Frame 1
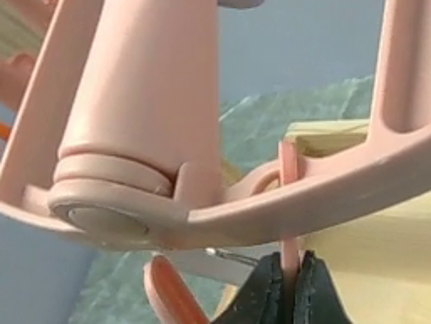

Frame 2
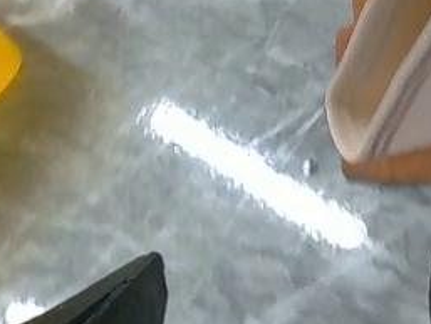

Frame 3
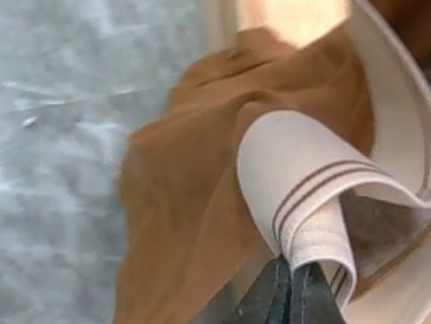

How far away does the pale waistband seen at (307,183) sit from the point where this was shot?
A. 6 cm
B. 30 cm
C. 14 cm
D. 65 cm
C.
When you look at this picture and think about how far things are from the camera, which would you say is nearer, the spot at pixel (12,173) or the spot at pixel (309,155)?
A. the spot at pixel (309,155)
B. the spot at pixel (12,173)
A.
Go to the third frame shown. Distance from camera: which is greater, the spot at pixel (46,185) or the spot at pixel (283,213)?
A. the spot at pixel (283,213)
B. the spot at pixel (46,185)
B.
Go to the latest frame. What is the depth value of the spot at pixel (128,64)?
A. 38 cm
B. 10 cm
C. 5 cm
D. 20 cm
A.
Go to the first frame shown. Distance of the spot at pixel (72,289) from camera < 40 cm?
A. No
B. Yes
A.
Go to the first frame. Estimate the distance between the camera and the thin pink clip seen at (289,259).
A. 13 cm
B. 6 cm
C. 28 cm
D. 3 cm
A.
